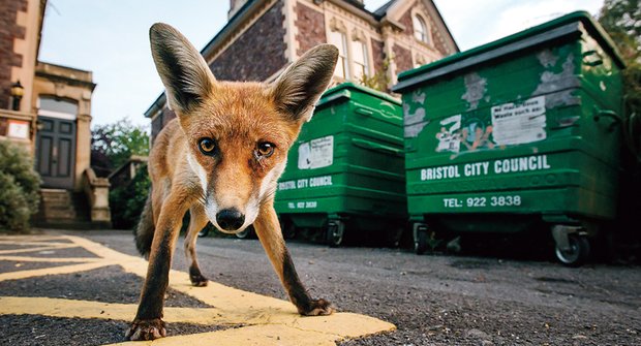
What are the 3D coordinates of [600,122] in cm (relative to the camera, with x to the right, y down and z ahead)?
(327, -59, 417)

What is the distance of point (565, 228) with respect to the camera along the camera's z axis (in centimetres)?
369

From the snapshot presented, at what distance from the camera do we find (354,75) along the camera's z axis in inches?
534

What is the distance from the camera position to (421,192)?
186 inches

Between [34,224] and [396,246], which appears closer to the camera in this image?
[396,246]

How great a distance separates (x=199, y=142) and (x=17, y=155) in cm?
952

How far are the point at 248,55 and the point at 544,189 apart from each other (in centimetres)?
1186

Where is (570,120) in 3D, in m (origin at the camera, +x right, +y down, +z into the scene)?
(2.56, -0.54, 3.66)

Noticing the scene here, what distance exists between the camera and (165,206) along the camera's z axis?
1.66m

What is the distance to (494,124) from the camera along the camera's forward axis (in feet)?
13.6

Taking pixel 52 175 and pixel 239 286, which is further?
pixel 52 175

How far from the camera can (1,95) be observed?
9789mm

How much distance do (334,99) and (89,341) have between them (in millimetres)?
4854

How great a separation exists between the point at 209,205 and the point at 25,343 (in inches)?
31.3

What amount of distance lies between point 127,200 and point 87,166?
2.29 meters

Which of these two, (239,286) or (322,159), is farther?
(322,159)

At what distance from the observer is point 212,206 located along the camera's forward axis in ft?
4.26

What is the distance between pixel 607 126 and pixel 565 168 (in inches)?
51.0

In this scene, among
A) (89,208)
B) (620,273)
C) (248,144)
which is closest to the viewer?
(248,144)

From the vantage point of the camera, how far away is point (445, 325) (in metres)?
1.60

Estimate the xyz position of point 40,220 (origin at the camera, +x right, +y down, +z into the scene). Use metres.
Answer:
(-8.97, 1.53, 11.44)

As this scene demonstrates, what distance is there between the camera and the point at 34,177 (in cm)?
873

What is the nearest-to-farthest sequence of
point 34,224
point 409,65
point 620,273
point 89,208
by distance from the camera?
1. point 620,273
2. point 34,224
3. point 89,208
4. point 409,65
